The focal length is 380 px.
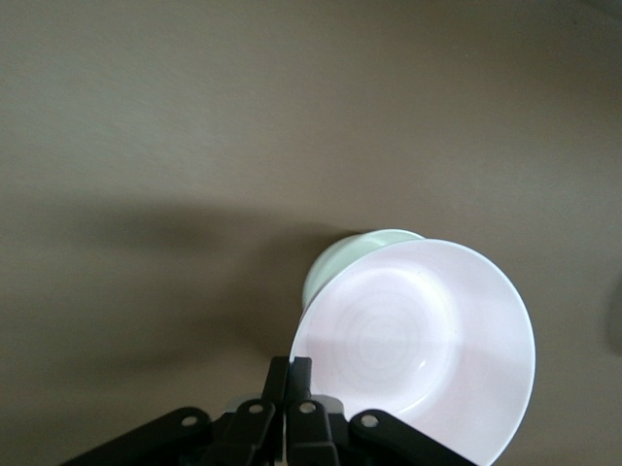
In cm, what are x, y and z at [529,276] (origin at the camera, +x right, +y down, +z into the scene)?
(20.7, 3.8, 36.0)

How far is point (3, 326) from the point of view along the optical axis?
231 mm

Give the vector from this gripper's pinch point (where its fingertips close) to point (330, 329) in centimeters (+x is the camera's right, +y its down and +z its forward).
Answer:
(1.9, -1.3, 3.8)

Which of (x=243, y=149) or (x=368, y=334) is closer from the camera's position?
(x=368, y=334)

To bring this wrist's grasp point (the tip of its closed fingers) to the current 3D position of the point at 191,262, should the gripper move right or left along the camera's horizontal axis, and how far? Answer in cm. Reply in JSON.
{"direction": "left", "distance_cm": 7.4}

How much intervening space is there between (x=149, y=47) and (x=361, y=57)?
0.459ft

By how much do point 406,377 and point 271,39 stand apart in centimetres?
22.5

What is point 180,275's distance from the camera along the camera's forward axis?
0.26 meters

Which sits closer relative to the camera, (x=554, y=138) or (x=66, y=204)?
(x=66, y=204)

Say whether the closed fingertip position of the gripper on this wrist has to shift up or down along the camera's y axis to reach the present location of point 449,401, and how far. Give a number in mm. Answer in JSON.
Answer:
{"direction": "down", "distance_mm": 23}

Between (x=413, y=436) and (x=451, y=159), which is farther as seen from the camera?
(x=451, y=159)

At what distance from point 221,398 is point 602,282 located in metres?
0.40

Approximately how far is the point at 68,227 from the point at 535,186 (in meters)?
0.37

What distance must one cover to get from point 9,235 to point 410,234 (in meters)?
0.27

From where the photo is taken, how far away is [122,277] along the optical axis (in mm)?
247

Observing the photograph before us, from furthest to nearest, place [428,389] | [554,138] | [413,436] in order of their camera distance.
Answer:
[554,138] > [428,389] > [413,436]

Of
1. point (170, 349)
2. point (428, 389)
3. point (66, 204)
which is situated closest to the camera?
point (428, 389)

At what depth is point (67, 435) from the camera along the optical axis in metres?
0.26

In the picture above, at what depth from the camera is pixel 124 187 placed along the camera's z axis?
0.24m

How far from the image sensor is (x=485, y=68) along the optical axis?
0.986ft

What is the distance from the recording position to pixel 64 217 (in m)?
0.23

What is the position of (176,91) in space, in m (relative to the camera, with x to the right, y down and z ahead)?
(-0.086, -0.091, 0.234)

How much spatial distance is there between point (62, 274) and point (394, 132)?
0.814 feet

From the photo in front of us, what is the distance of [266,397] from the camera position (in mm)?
127

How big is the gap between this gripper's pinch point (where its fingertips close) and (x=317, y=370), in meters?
0.04

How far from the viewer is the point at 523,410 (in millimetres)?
167

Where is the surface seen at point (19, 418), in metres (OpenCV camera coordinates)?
(-0.192, 0.119, 0.244)
